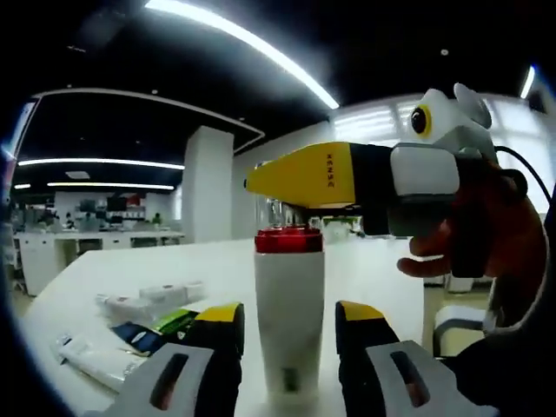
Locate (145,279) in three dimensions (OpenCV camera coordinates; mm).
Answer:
(-348, 147, 338)

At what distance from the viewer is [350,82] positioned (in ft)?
6.57

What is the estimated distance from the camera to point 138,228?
3424mm

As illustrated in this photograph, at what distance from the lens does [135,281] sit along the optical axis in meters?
0.31

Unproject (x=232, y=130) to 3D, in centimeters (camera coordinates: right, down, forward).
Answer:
(-104.3, -170.6, 314.0)

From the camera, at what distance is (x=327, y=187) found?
7.0cm

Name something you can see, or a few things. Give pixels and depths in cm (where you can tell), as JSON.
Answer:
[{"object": "white tube", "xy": [87, 360]}, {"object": "white bottle", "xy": [289, 330], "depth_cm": 8.3}, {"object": "white table", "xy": [104, 274]}]

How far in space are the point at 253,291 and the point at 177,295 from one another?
0.15 m

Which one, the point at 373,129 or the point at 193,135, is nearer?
the point at 373,129

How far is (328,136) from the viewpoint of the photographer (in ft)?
8.81

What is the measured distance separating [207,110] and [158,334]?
2958mm

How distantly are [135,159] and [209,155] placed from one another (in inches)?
103.55

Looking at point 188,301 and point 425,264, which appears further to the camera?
point 188,301

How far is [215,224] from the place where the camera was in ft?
9.27

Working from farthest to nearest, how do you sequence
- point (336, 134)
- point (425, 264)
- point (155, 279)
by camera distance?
1. point (336, 134)
2. point (155, 279)
3. point (425, 264)

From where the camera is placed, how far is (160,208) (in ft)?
14.61

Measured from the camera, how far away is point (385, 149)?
0.216ft

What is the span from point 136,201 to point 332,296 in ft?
18.62
